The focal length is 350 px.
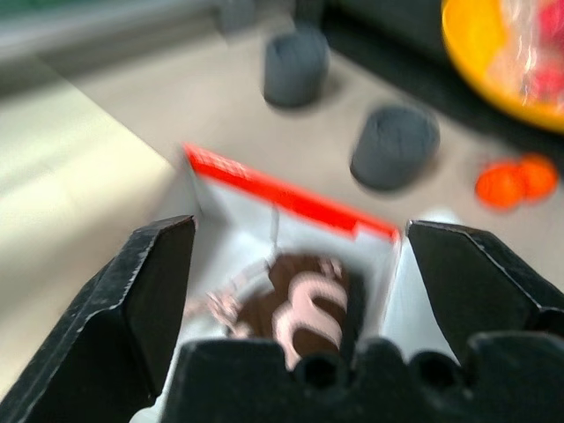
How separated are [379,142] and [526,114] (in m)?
0.136

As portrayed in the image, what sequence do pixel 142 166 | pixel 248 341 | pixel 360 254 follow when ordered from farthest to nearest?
pixel 142 166 → pixel 360 254 → pixel 248 341

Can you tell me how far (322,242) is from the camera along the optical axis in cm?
26.9

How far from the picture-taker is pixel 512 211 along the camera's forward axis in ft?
1.182

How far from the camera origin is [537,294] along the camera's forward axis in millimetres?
60

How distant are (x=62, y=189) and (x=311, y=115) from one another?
0.932ft

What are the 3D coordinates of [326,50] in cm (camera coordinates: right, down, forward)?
(5.6, -18.3, 39.8)

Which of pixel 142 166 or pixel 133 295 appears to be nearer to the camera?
pixel 133 295

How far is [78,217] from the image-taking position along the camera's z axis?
1.078 feet

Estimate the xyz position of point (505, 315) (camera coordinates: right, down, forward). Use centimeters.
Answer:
(4.3, 2.0, 6.5)

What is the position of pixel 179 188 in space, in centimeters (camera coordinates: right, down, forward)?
(-7.5, -1.7, 26.8)

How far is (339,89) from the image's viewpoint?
0.453 metres

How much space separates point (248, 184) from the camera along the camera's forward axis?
0.258 metres

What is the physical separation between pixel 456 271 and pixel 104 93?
0.454m

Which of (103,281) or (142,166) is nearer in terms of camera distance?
(103,281)

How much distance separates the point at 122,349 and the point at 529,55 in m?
0.412

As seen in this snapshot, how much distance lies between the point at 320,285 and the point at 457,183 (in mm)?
229

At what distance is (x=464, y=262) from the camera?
0.251 ft

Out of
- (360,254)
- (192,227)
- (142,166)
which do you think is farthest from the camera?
(142,166)

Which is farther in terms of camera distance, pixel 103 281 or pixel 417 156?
pixel 417 156

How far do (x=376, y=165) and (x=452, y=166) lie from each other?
4.38 inches

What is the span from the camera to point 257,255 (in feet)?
0.970

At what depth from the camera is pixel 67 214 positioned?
1.083 feet
